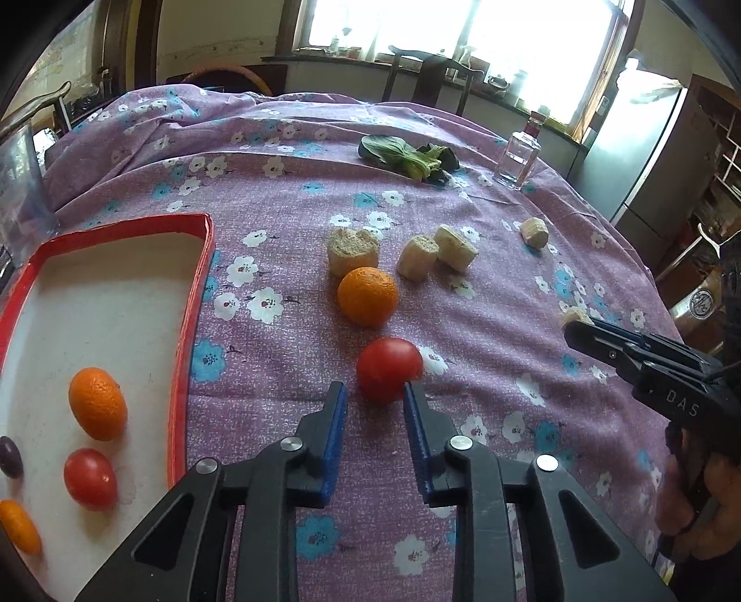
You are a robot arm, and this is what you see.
[request] Guess how far the worktop @ (287, 195) is from the lens. Report lengths in inches. Answer in a sentence.
[reply] Judging by eye, the worktop @ (287, 195) is 9.4 inches from the camera.
[request] Not the length, the width: how wide is the red tomato @ (388, 370), in inches? Answer in a sentence.
[reply] The breadth of the red tomato @ (388, 370) is about 1.3 inches.
[request] Range to the orange @ (368, 296), in inches? Answer in a sentence.
[reply] The camera sees the orange @ (368, 296) at a depth of 6.1 inches.
[request] From this vantage point, how far off is the red tomato @ (388, 370), in inches? Answer in a sentence.
[reply] In this image, the depth of the red tomato @ (388, 370) is roughly 5.1 inches.
[request] How far is the red-rimmed tray @ (186, 325) from me, looking through this camera, in inches? Answer in a sentence.
[reply] The z-distance from the camera to the red-rimmed tray @ (186, 325) is 4.5 inches.
